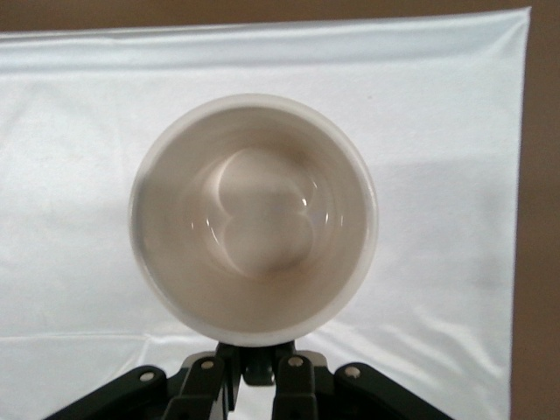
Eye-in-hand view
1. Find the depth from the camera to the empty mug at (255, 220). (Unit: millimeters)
203 mm
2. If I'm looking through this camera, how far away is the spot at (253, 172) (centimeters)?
20.1 cm
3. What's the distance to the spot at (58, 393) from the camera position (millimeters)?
314 mm
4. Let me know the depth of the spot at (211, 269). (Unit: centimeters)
18.5 cm
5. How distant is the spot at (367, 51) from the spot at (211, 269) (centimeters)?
21.2 cm
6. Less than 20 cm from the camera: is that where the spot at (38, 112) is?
no
